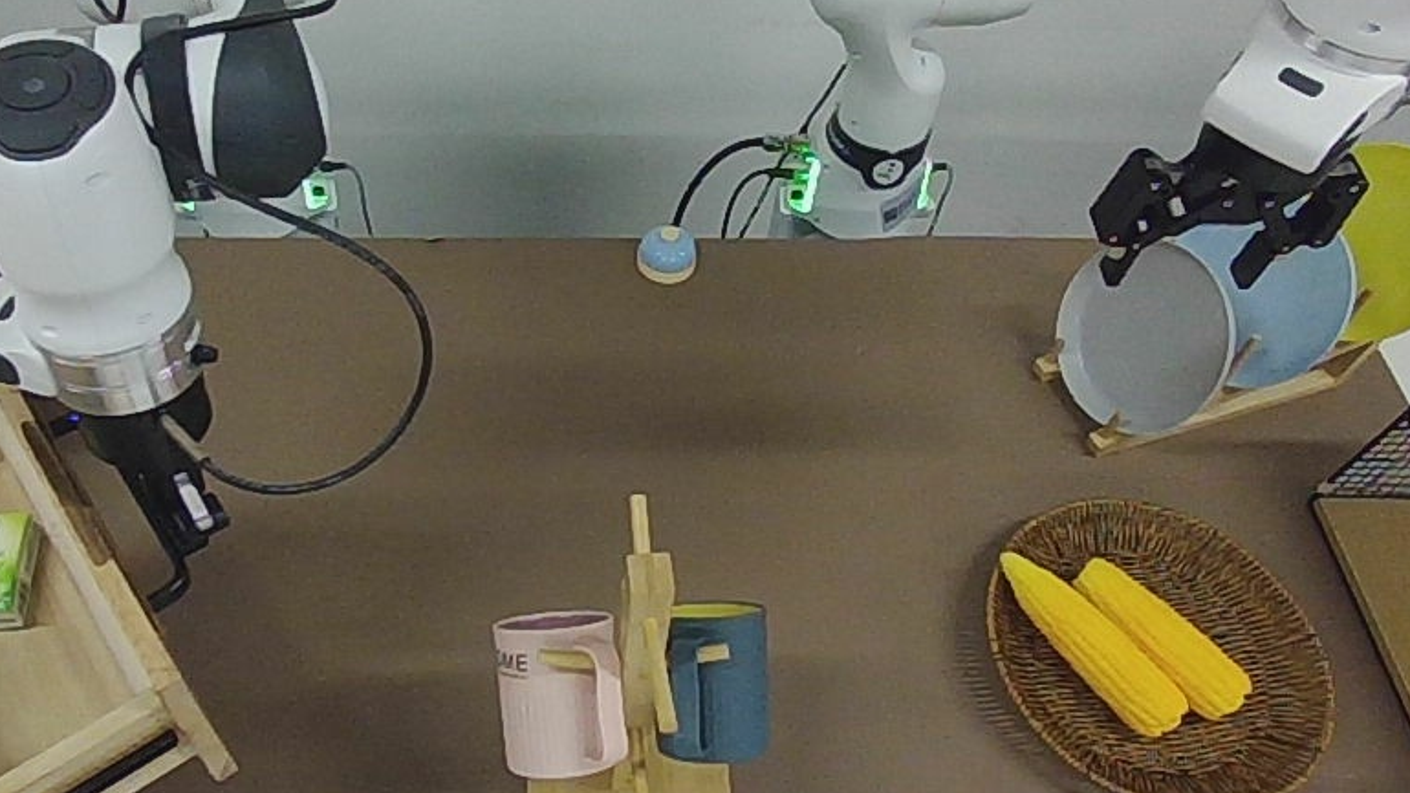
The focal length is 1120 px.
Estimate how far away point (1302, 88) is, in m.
0.58
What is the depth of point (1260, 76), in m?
0.59
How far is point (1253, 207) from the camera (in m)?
0.70
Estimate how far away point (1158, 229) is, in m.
0.71
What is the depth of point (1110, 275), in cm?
76.2
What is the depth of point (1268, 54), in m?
0.59
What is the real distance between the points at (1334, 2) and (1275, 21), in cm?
3.3
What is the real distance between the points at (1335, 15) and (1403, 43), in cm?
3.4
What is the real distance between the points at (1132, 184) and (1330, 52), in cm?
13.3
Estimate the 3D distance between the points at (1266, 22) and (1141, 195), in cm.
11.7
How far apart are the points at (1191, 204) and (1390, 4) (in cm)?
16.4
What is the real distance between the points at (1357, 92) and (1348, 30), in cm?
3.2
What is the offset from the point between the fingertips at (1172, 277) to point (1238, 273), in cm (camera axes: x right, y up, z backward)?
4.3, 0.2, 0.4
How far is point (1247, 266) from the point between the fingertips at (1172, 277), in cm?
4.6
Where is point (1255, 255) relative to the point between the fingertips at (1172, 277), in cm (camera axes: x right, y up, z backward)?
4.4, 1.2, 2.1
